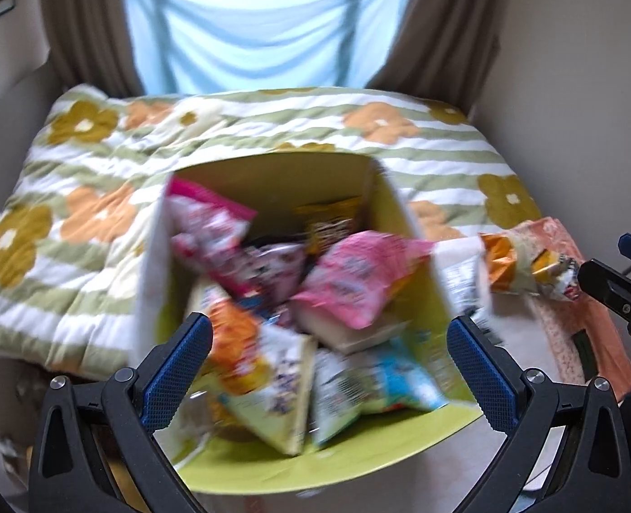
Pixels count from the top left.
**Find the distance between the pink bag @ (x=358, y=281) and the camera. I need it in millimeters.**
237 millimeters.

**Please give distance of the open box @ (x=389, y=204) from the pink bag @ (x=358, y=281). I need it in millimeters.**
112 millimeters.

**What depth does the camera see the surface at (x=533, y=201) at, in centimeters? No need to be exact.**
73 centimeters.

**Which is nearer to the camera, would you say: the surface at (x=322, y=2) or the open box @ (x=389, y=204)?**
The open box @ (x=389, y=204).

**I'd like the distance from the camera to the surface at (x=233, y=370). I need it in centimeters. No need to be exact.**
19 centimeters.

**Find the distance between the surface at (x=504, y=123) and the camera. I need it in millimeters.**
950 millimeters.

